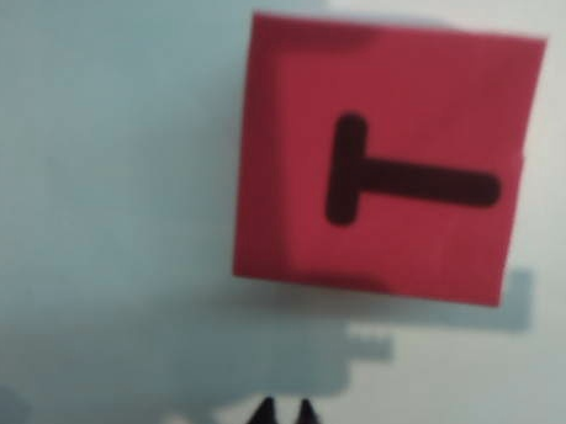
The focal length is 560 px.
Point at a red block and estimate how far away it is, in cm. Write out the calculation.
Position in the image: (438, 100)
Opposite edges: (243, 140), (519, 172)
Apparent size = √((519 - 243)² + (172 - 140)²) = 278 px
Physical size ≈ 4.8 cm
Distance = focal length × physical size / apparent size = 560 × 4.8 / 278 = 9.7 cm
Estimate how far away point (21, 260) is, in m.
0.165
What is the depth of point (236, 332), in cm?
16.4
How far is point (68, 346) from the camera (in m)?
0.170
